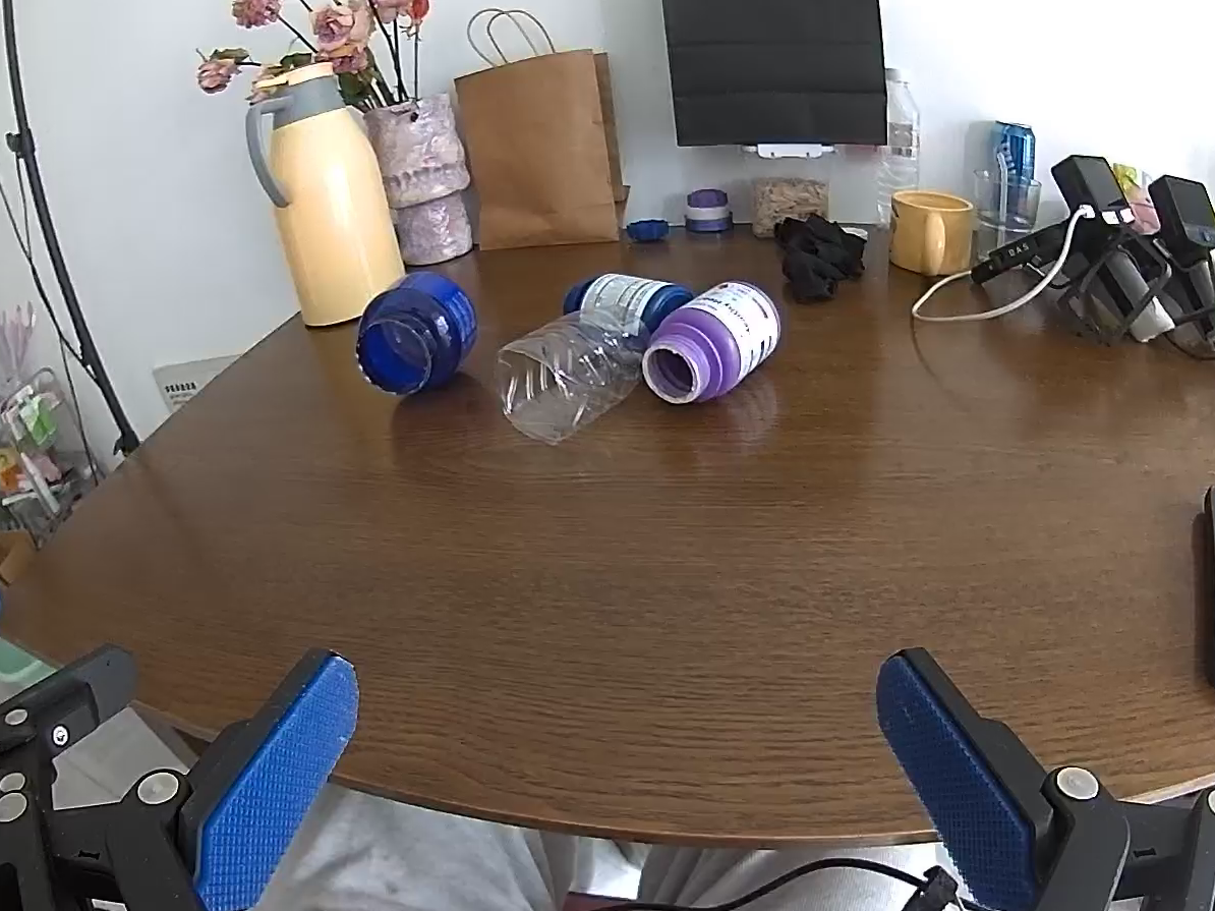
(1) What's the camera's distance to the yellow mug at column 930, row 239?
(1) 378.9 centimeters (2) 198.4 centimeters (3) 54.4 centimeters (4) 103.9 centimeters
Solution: 3
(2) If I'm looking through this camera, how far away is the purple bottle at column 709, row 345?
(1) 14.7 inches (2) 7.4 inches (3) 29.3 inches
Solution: 1
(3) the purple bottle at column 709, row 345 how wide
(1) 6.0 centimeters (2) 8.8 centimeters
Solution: 1
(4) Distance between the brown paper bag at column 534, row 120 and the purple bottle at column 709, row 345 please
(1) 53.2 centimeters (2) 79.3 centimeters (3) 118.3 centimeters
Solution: 1
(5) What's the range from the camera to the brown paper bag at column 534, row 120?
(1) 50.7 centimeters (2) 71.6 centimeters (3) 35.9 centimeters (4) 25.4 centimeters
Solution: 2
